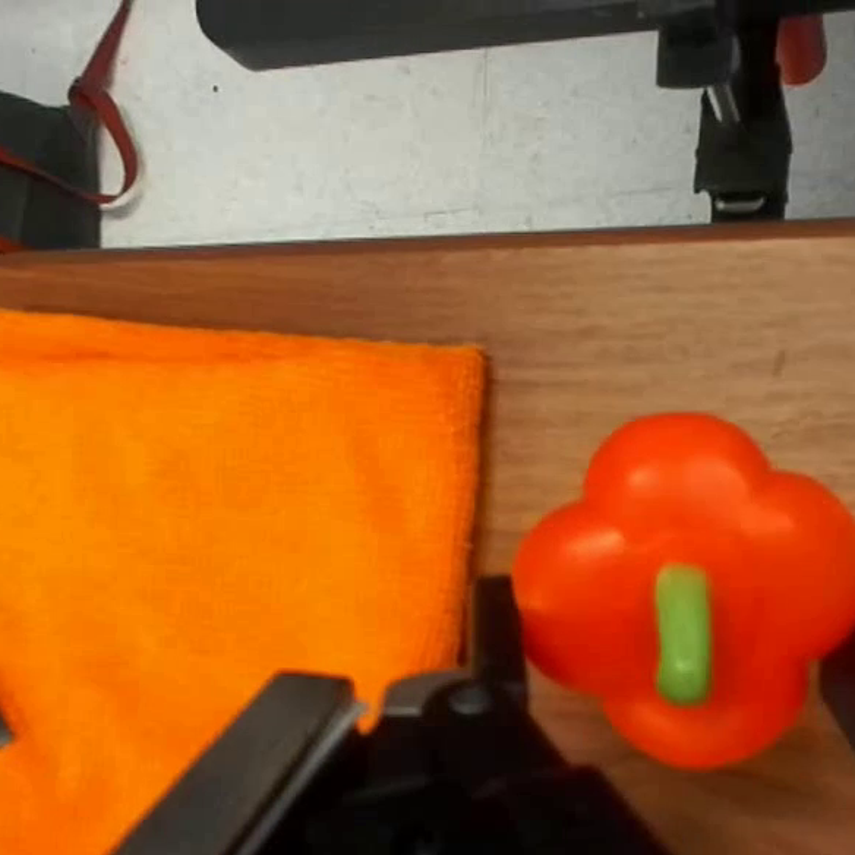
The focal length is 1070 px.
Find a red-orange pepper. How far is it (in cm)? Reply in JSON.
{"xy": [693, 576], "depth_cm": 14.1}
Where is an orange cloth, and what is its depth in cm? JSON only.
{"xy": [179, 517], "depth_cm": 24.8}
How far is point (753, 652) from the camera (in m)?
0.145
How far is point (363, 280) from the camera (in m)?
0.254
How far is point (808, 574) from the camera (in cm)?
14.3
